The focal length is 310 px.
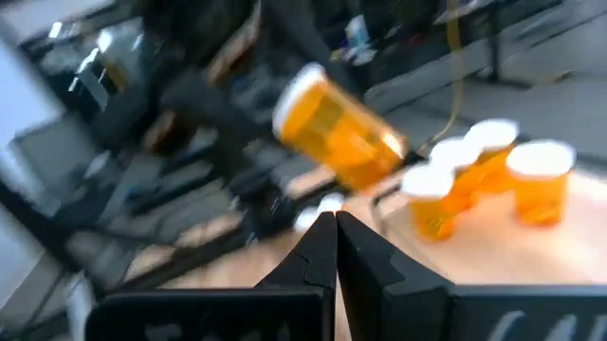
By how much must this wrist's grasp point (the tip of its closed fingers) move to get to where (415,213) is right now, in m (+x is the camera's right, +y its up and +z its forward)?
(0.095, -0.025, 0.196)

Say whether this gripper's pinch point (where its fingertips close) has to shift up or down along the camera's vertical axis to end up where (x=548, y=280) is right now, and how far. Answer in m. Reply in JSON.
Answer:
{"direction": "down", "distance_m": 0.067}

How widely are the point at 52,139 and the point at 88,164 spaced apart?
0.987 feet

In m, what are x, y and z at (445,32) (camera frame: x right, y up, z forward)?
(1.086, 1.102, 2.438)

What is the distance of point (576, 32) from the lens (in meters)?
3.40

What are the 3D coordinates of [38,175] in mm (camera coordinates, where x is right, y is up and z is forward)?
(-2023, -42, 2261)

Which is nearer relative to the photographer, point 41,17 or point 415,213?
point 415,213

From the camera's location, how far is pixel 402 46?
2.40 metres

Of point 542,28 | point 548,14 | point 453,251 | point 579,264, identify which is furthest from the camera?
point 548,14

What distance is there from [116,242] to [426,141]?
7.769ft

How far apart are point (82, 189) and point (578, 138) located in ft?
11.74

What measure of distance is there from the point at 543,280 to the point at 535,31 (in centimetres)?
481.4

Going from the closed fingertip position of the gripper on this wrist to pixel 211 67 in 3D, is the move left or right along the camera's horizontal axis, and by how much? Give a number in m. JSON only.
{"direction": "left", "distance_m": 0.070}

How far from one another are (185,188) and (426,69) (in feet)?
12.25

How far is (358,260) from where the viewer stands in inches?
2.89

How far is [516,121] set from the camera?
230.5cm

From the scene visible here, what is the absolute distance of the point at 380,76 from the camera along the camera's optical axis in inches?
142.60

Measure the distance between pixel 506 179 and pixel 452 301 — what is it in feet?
1.12

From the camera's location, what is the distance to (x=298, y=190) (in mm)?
771

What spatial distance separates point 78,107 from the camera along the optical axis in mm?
3220

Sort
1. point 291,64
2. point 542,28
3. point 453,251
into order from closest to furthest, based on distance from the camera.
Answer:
point 291,64 → point 453,251 → point 542,28

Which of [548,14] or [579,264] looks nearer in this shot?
[579,264]

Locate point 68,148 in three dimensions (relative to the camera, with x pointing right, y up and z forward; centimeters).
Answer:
(-195.5, 17.8, 246.2)

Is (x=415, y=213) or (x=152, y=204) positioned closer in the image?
(x=415, y=213)

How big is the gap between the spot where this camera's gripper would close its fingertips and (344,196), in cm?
57.5

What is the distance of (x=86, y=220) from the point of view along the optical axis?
545 mm

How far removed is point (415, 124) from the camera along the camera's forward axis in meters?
2.81
